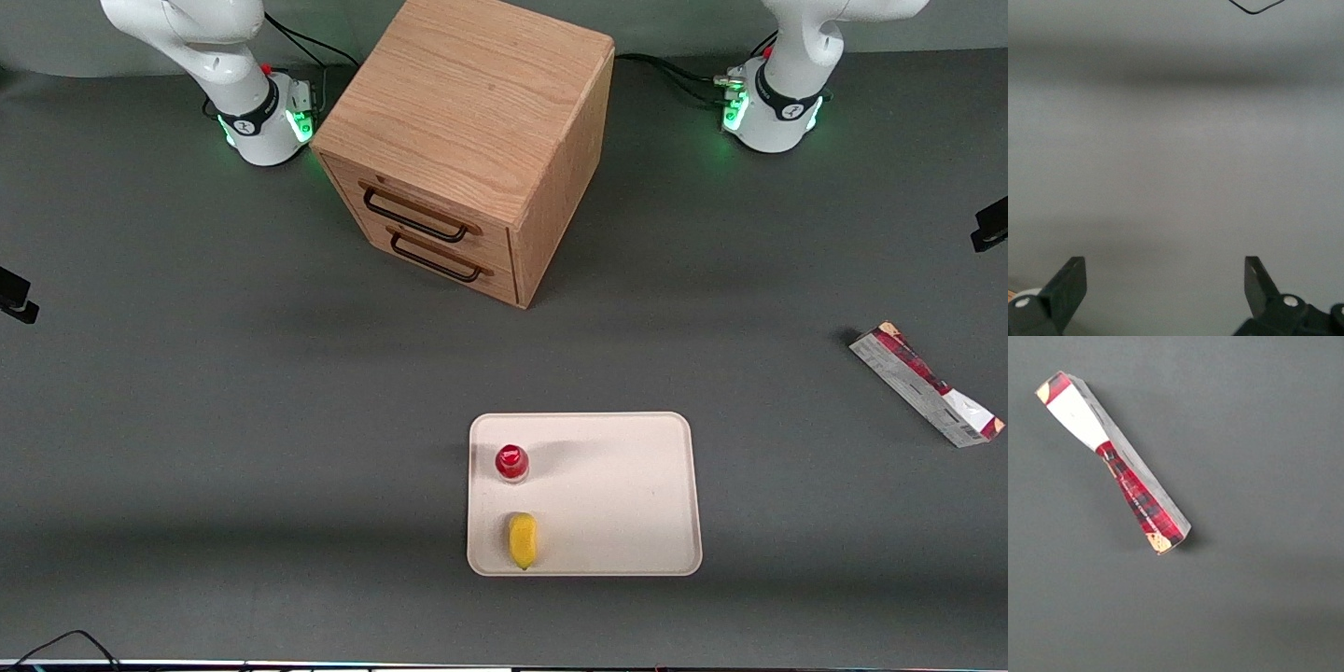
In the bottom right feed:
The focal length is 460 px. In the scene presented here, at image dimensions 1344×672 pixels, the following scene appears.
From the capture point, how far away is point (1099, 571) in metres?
0.661

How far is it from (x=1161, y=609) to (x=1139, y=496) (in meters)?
0.193

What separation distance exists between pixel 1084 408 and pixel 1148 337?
0.446ft

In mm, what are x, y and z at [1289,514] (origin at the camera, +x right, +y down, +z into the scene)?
(153, 14, 604)

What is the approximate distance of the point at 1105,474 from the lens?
63.8 cm

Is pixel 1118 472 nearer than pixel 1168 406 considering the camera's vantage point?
Yes

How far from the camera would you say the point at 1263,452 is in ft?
1.960

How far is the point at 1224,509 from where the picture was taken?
0.618m

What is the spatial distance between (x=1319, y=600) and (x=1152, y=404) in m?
0.349

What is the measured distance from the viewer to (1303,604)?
0.620 metres

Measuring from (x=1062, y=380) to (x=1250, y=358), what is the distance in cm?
22.6

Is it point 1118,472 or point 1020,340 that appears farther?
point 1020,340

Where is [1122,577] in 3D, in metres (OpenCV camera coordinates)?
(-0.074, 0.104, 0.657)

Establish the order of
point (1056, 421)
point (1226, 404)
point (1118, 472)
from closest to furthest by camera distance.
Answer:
point (1118, 472) < point (1226, 404) < point (1056, 421)

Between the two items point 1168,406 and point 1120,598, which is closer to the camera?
point 1168,406

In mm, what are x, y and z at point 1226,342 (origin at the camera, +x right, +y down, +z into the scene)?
(65, -201, 584)

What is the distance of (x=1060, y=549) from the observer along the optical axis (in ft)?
2.185

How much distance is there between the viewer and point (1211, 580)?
25.07 inches

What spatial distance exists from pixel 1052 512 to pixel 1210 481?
22.4 centimetres

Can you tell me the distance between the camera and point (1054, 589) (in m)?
0.677

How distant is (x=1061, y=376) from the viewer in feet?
1.784

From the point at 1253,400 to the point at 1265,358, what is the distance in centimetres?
5.2

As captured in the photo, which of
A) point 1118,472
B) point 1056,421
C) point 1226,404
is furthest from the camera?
point 1056,421
